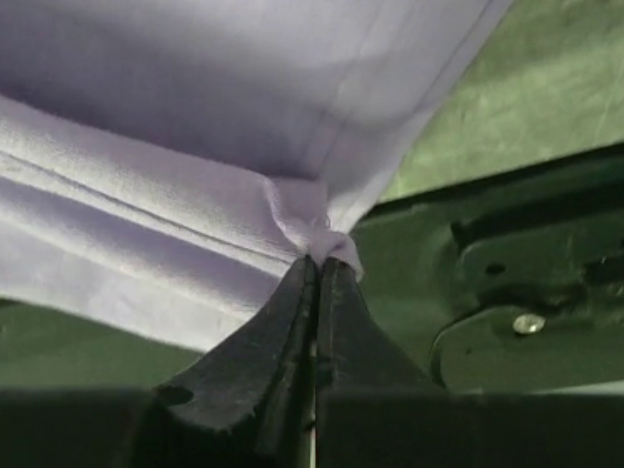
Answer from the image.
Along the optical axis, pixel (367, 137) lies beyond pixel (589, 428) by 144 mm.
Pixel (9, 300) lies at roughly 255 mm from the camera.
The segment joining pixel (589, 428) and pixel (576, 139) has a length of 155 mm.
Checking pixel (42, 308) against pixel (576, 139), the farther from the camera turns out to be pixel (42, 308).
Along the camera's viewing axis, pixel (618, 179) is 181 mm out.
